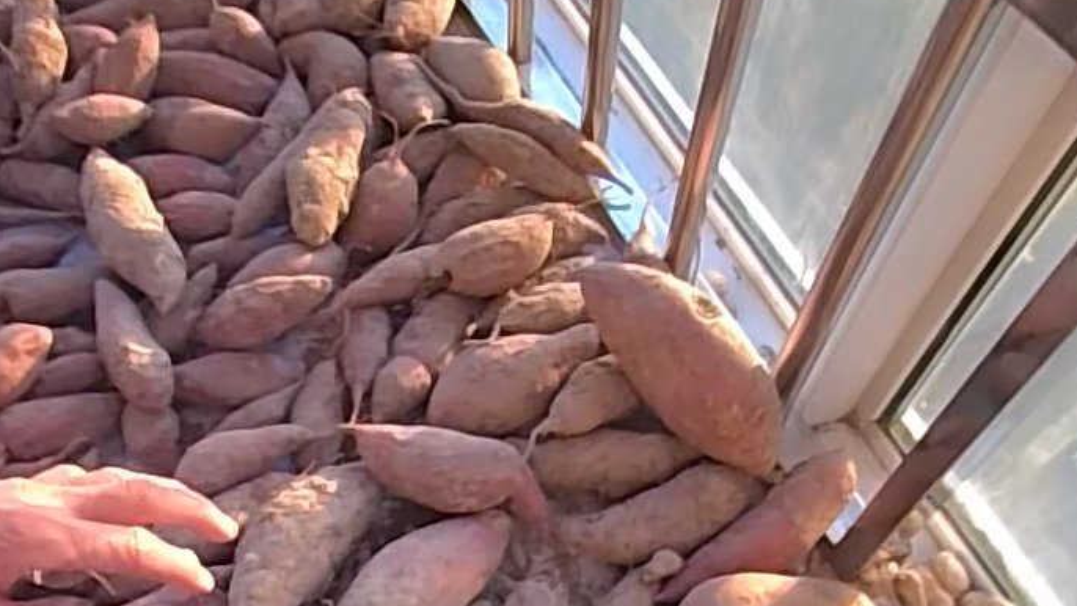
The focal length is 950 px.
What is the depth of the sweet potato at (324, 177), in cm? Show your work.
Edge pixels: (349, 87), (309, 247)
Actual size ≈ 12.0 cm
Size in the image = sqrt((349 - 309)^2 + (247 - 87)^2) = 165 px
Distance = focal length * actual size / size in the image = 950 * 12.0 / 165 = 69.1 cm
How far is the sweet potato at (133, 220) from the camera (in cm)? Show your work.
Edge pixels: (87, 155), (170, 309)
Actual size ≈ 12.3 cm
Size in the image = sqrt((170 - 87)^2 + (309 - 155)^2) = 175 px
Distance = focal length * actual size / size in the image = 950 * 12.3 / 175 = 66.8 cm
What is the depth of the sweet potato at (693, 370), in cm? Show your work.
Edge pixels: (611, 262), (768, 479)
Actual size ≈ 16.3 cm
Size in the image = sqrt((768 - 611)^2 + (479 - 262)^2) = 268 px
Distance = focal length * actual size / size in the image = 950 * 16.3 / 268 = 57.8 cm
